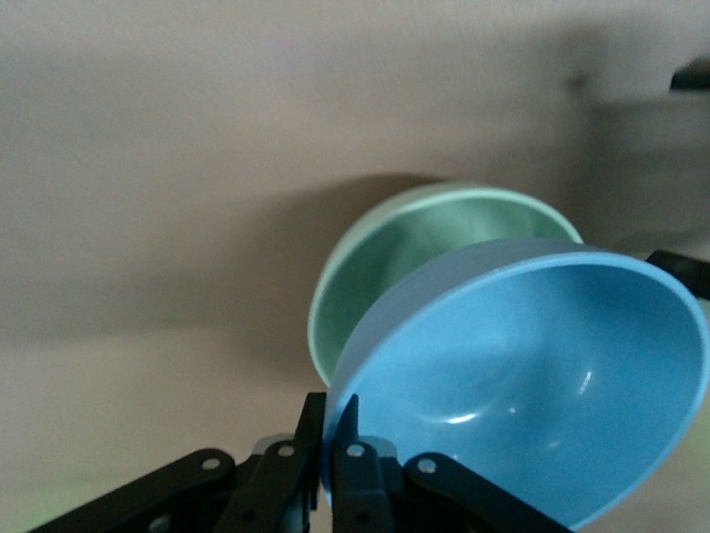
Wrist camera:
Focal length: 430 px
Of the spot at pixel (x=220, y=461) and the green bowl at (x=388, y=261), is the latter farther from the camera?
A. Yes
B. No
A
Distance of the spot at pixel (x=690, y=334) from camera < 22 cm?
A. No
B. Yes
B
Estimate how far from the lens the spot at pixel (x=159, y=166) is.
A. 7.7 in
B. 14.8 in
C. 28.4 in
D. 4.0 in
A
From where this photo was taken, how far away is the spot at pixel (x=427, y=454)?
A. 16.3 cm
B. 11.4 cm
B
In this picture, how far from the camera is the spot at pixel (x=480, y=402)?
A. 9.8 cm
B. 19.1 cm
B
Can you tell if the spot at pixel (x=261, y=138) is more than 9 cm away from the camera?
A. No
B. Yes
B
